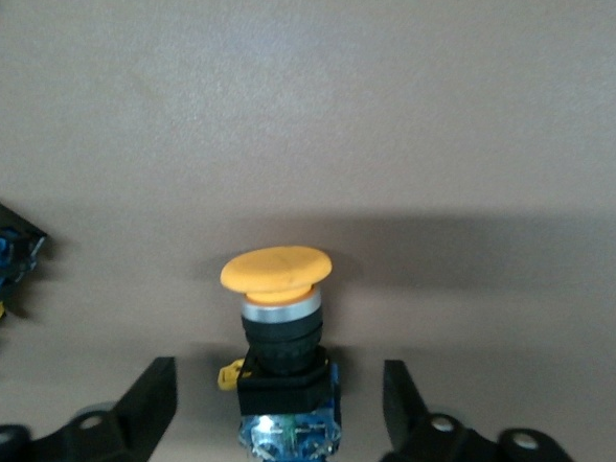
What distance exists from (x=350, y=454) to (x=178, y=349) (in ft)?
0.283

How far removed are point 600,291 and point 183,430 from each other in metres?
0.181

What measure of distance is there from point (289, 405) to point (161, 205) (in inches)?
3.56

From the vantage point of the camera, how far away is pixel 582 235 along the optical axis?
0.504 feet

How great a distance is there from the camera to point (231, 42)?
0.496 feet

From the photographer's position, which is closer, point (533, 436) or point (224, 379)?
point (533, 436)

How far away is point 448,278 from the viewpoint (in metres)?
0.159

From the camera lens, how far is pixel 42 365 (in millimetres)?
177

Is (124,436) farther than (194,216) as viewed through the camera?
No

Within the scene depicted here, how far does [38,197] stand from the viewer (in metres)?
0.165

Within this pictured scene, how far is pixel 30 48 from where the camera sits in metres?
0.156

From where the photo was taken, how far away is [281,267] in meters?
0.138

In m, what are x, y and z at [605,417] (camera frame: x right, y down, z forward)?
(0.121, 0.076, 0.164)

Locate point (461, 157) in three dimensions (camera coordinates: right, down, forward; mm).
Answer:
(58, -28, 152)

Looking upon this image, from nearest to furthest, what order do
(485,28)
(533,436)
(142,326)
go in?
(533,436) < (485,28) < (142,326)

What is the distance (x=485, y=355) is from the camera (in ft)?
0.536

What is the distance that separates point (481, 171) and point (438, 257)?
3.6 centimetres

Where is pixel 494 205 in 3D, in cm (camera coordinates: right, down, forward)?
(7.1, -1.0, 15.4)

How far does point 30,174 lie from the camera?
0.164 meters

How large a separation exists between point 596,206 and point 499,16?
8.0cm

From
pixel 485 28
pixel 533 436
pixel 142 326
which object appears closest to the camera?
pixel 533 436

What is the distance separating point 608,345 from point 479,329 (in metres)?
0.051
